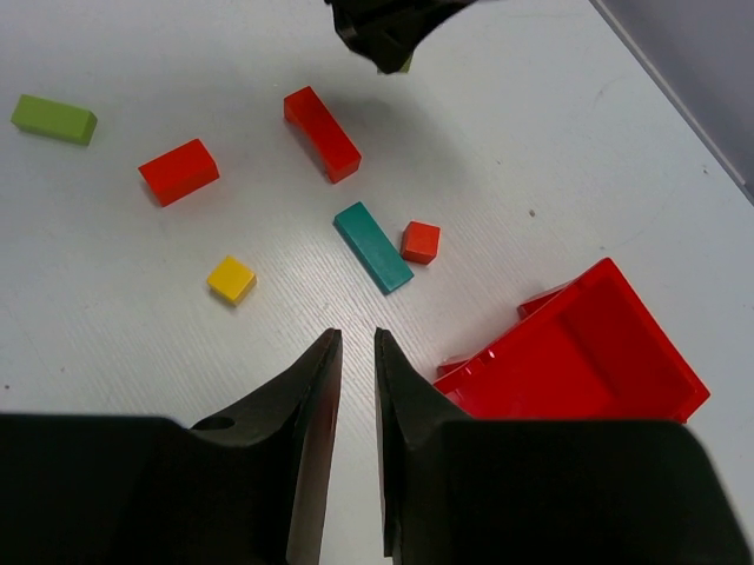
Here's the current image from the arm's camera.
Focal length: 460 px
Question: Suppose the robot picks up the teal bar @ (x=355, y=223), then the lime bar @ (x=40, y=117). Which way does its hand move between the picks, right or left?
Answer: left

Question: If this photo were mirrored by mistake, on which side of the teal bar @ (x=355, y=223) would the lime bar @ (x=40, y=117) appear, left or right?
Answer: right

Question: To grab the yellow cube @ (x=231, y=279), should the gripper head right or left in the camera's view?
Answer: left

